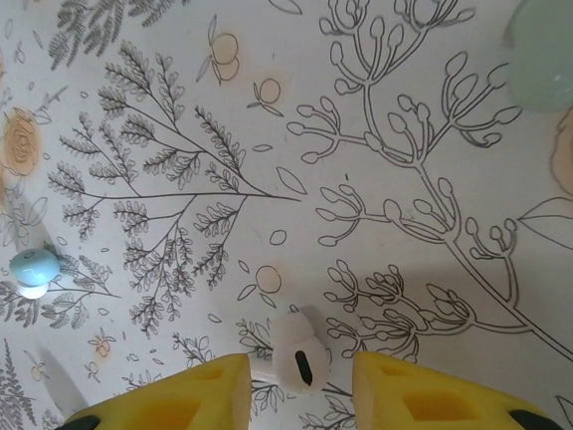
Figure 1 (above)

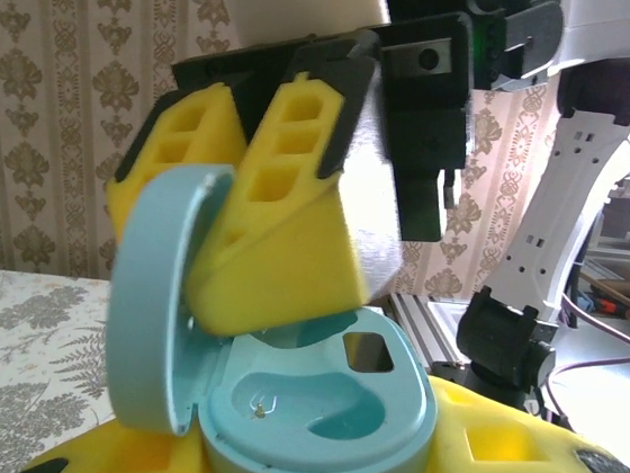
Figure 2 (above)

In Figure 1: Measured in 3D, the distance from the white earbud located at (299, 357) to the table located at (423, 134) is 66 millimeters.
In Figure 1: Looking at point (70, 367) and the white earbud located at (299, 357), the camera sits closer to the white earbud located at (299, 357).
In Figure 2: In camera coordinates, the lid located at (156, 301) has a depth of 61 millimeters.
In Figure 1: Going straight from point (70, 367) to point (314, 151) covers 161 millimeters.
